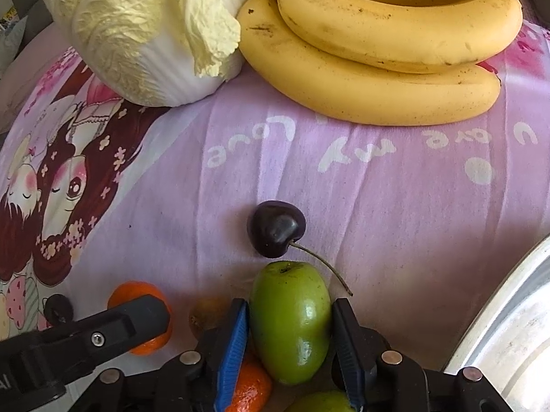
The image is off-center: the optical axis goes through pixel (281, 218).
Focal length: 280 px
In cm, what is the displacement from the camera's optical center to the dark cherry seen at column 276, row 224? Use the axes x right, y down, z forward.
[-0.5, -0.4, 12.5]
